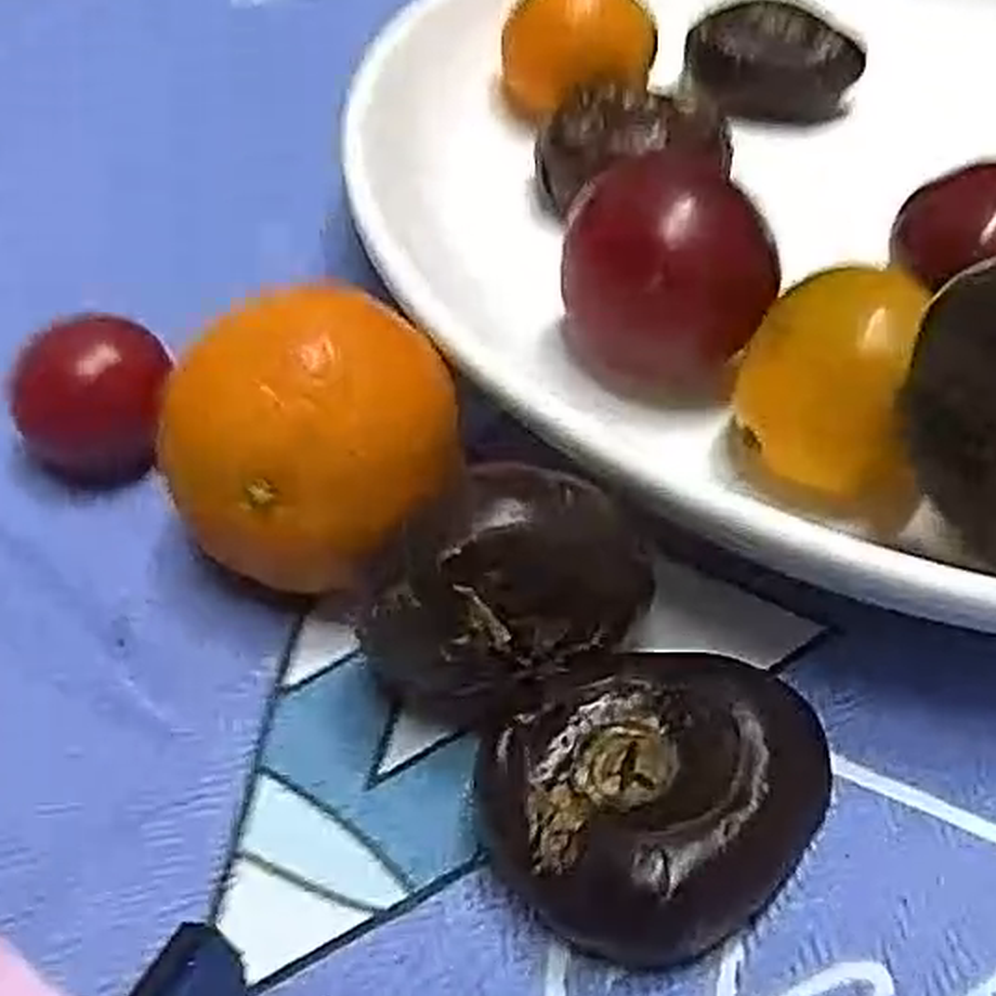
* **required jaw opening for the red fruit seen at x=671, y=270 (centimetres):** 3.6
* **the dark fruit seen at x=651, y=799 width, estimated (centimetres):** 4.4
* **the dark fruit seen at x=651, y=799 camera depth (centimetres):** 14.1
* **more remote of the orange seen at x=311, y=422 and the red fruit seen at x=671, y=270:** red fruit
